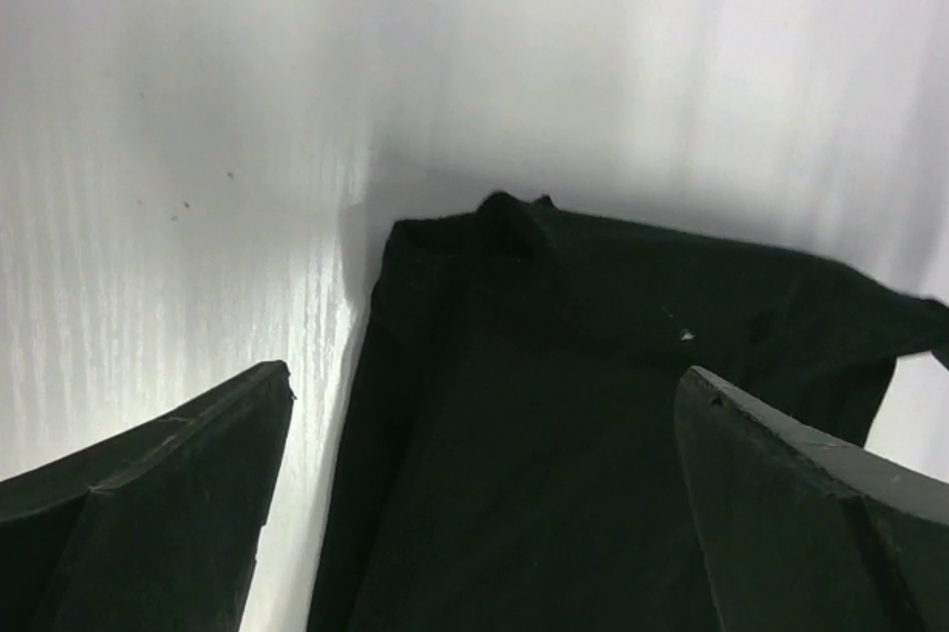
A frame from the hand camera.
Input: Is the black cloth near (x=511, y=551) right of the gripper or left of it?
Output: right
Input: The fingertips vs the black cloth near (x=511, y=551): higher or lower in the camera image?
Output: higher
